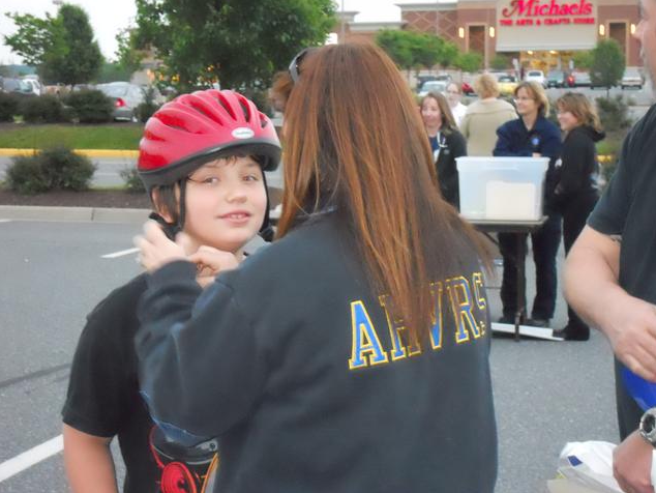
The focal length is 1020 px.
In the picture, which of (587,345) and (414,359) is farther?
(587,345)

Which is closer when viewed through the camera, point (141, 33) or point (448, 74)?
point (141, 33)

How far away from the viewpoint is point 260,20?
2028 centimetres

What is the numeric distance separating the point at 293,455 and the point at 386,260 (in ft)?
1.17

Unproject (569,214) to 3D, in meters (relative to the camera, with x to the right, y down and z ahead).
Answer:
(1.84, -0.24, 7.75)

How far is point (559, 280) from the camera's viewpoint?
32.2 feet

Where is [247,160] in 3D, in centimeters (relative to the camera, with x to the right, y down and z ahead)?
(-18, -19, 227)

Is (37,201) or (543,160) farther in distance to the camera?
(37,201)

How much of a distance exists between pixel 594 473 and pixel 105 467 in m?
1.03

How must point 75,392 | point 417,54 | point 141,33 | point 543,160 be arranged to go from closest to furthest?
point 75,392 → point 543,160 → point 141,33 → point 417,54

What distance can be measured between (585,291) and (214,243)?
82 cm

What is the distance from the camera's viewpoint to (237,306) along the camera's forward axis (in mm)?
1625

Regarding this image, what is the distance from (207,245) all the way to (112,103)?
27.9 metres

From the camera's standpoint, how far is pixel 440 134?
349 inches

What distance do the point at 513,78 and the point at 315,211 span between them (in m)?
65.3

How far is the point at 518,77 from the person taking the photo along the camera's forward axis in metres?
62.1

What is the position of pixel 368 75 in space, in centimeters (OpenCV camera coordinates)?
(7, -31, 184)

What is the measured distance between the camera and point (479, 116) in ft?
35.1

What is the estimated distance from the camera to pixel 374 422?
5.48 ft

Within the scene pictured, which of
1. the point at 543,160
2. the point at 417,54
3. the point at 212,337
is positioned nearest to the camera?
the point at 212,337

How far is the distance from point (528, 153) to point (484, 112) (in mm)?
2555

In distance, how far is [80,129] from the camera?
27.1 meters

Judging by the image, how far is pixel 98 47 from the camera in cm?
4182
